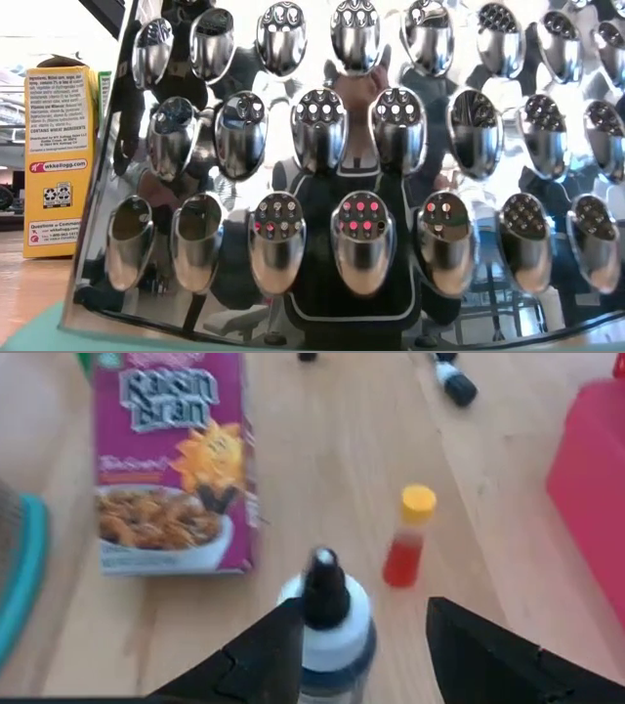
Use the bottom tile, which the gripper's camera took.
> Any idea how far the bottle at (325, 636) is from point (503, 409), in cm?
29.4 cm
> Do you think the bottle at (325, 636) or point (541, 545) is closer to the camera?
the bottle at (325, 636)
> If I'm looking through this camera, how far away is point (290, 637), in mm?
84 mm
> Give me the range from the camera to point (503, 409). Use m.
0.331 m
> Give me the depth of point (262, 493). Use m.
0.277 m
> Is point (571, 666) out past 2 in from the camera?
yes
